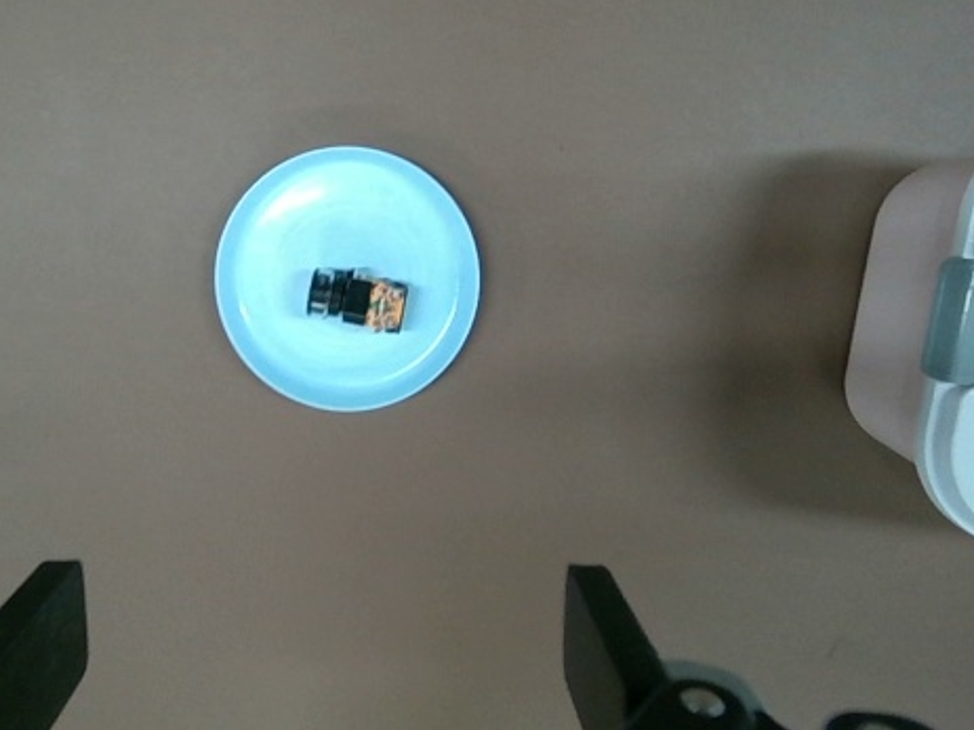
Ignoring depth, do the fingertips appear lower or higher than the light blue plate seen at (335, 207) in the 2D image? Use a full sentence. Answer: The fingertips are lower in the 2D image.
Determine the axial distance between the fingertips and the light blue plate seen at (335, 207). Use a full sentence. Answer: Depth-wise, along the approach, the light blue plate seen at (335, 207) lies in front of the fingers by 16.5 in.
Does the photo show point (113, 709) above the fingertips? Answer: No.
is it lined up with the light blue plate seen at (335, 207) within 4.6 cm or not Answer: no
